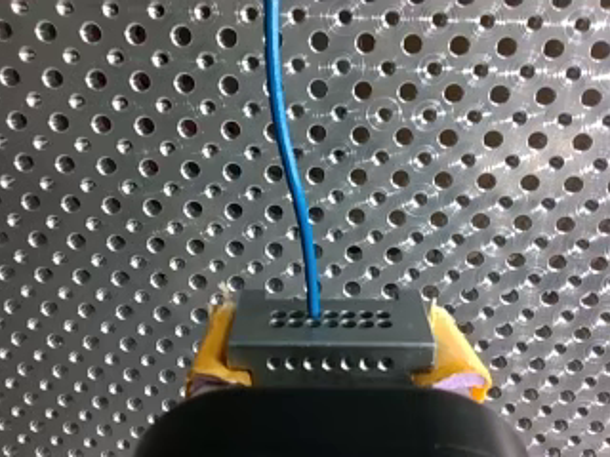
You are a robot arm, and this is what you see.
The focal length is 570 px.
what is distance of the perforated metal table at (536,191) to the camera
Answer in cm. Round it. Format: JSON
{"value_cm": 27}
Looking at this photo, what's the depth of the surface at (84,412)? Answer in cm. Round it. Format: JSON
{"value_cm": 34}
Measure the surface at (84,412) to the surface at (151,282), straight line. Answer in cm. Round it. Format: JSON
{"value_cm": 10}
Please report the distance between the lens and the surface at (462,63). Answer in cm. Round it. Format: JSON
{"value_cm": 25}
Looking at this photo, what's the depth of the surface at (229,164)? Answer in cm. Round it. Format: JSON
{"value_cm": 28}
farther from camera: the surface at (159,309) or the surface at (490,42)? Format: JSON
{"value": "surface at (159,309)"}
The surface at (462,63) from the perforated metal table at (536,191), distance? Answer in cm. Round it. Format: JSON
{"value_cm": 7}
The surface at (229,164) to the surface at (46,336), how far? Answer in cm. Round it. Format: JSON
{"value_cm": 14}
